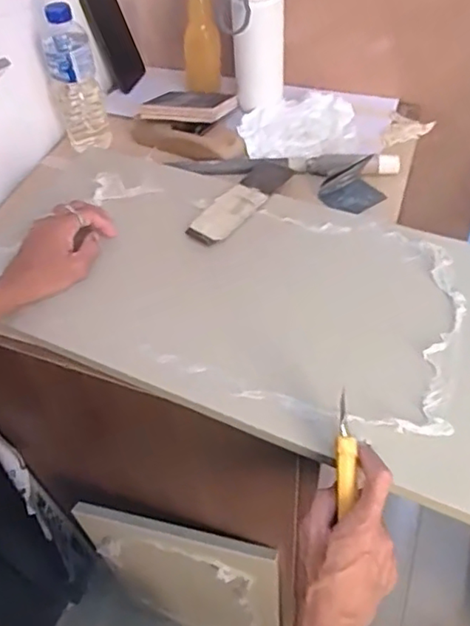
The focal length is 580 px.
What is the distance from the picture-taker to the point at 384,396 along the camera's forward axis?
54.5cm

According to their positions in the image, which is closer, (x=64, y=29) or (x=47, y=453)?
(x=64, y=29)

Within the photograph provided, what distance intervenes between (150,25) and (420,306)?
0.791m

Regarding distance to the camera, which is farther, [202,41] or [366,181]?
[202,41]

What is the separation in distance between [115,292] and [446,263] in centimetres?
37.5

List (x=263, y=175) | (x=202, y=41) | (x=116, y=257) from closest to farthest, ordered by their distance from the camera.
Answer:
1. (x=116, y=257)
2. (x=263, y=175)
3. (x=202, y=41)

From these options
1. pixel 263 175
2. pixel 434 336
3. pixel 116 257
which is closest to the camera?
pixel 434 336

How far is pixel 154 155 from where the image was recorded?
2.820ft

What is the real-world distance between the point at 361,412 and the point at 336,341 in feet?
0.263

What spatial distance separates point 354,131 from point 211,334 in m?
0.434

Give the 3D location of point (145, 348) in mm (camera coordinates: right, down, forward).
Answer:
(-93, 36, 602)

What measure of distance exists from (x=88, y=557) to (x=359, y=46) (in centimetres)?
114.8

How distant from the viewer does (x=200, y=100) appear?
86.2 centimetres

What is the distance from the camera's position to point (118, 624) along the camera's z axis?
1.357 metres

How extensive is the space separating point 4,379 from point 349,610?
0.543m

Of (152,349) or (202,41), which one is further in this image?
(202,41)

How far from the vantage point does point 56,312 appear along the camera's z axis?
652mm

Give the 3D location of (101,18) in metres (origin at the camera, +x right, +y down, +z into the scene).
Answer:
(-0.225, -0.498, 0.941)

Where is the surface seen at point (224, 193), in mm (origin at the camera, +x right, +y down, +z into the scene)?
(-14, -158, 753)

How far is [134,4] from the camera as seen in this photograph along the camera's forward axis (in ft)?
3.439

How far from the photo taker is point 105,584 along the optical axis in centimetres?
138.1

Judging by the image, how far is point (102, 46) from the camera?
3.247 feet

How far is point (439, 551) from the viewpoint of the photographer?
1.473m
